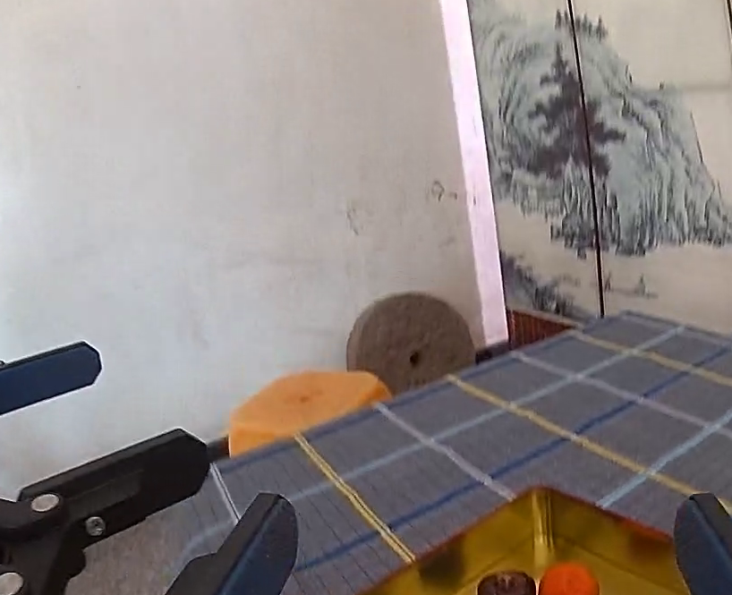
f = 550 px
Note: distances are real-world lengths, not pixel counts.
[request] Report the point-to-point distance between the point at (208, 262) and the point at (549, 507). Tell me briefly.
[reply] Around 1.502 metres.
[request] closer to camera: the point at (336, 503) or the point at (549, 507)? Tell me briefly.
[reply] The point at (549, 507) is closer.
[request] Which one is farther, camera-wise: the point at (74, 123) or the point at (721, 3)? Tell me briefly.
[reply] The point at (74, 123) is further.
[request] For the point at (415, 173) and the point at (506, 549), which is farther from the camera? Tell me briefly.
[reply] The point at (415, 173) is the farther one.
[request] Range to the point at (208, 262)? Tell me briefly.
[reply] About 1.702 metres.
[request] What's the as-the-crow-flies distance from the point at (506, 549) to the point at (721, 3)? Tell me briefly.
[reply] About 1.263 metres, straight-line.
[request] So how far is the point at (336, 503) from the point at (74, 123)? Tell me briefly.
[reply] roughly 1.506 metres
